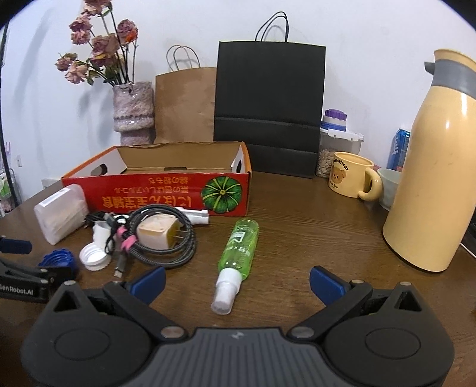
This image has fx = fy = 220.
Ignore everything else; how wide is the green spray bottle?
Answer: roughly 3.2 centimetres
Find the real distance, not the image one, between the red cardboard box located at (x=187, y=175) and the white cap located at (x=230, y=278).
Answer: roughly 16.9 centimetres
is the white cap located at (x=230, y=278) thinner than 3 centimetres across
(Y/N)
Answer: Y
